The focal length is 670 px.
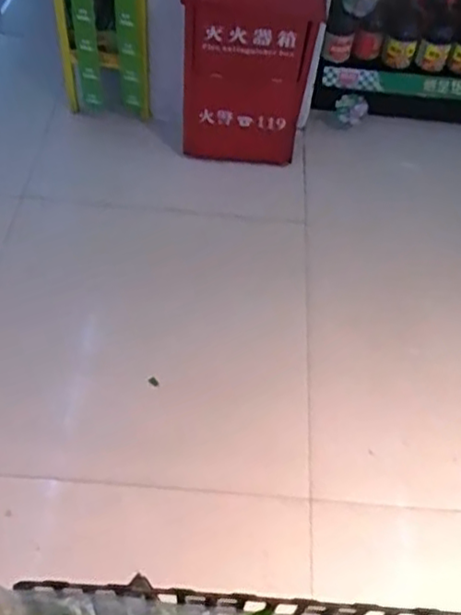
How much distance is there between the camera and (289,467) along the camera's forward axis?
1.509 m

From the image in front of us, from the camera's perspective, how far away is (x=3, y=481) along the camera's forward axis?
4.774 feet

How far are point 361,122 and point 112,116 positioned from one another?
2.674 feet

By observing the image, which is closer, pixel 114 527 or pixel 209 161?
pixel 114 527

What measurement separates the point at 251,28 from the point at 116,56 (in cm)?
50.0

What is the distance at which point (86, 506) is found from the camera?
144.4 cm

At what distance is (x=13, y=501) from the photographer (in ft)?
4.672

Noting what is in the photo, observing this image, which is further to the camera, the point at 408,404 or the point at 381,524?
the point at 408,404

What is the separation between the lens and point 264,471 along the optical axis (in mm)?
1513

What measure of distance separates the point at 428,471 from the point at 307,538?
1.016 feet

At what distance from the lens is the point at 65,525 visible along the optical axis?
1417 mm

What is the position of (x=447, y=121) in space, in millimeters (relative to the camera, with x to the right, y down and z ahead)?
(744, -638, 2269)

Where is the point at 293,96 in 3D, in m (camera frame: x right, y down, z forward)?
(0.178, -0.594, 1.867)

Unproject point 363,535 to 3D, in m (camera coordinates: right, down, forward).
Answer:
(0.275, 0.468, 1.411)

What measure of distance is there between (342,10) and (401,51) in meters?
0.279

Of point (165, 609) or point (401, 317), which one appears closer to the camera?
point (165, 609)

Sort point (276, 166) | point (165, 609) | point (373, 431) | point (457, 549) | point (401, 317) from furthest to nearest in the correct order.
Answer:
point (276, 166) > point (401, 317) > point (373, 431) > point (457, 549) > point (165, 609)

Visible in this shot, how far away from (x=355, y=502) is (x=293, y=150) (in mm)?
1078

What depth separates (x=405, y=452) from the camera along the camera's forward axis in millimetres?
1516

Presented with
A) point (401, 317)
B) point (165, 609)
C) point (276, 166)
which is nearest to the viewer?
point (165, 609)

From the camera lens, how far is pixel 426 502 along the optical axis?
1452 millimetres

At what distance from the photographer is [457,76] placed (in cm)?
213.2

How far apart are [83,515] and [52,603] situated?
998 mm
